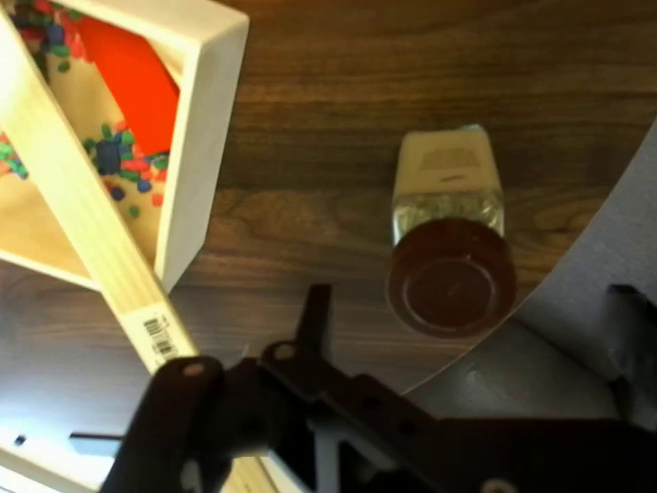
Please compare point x=391, y=26 and point x=361, y=191 and say which is nearer to the camera.
Answer:
Point x=391, y=26
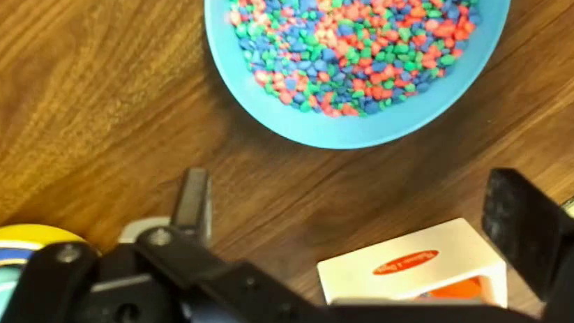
Please compare point x=236, y=158 and point x=182, y=259 and say which is nearer to the camera.
Answer:
Point x=182, y=259
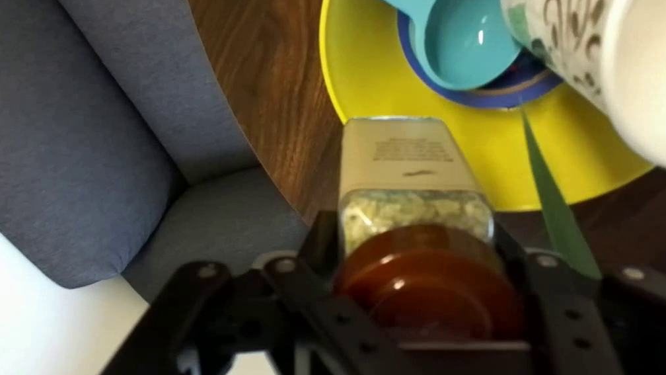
Please compare point x=207, y=3 and point x=152, y=228 and say which is nearer to the camera.
Answer:
Point x=207, y=3
